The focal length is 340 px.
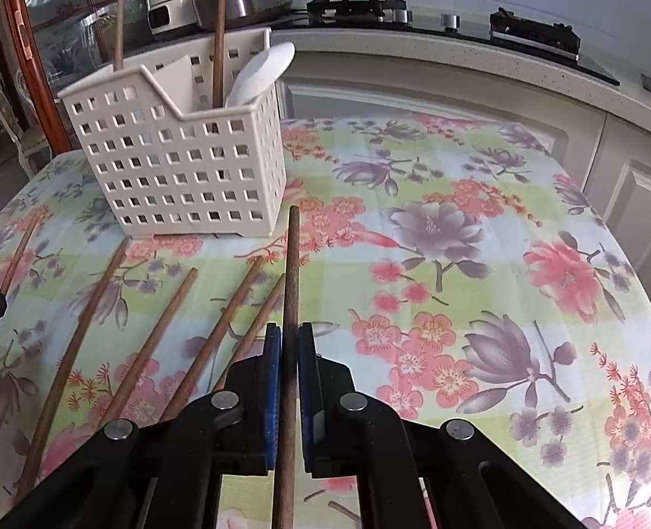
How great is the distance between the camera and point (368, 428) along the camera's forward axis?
0.070m

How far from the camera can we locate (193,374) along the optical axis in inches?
6.99

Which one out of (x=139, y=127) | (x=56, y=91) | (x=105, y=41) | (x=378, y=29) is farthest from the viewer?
(x=105, y=41)

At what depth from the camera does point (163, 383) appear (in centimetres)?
17.7

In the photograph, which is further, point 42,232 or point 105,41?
point 105,41

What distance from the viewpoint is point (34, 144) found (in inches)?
63.97

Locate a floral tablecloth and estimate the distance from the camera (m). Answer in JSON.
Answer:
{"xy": [506, 217], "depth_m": 0.271}

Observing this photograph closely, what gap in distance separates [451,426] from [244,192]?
0.205m

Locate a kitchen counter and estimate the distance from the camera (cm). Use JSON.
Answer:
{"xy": [452, 45], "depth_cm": 44.1}

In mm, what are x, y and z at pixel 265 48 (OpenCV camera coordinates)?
(-40, -158, 210)

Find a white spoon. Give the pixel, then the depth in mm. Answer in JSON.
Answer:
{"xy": [261, 70], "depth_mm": 191}

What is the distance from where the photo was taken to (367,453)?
0.206 ft

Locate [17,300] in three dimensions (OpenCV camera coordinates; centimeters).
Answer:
(-28.9, 3.8, 22.2)

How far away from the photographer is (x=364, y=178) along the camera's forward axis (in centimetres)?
32.0

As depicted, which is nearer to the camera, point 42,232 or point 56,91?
point 42,232

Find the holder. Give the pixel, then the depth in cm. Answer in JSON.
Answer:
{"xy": [177, 163], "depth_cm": 21.4}

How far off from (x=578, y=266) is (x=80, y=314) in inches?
15.92

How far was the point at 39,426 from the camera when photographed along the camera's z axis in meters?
0.144

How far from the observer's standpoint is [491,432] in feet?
0.494

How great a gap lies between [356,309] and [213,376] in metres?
0.096

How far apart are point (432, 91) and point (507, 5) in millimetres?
624
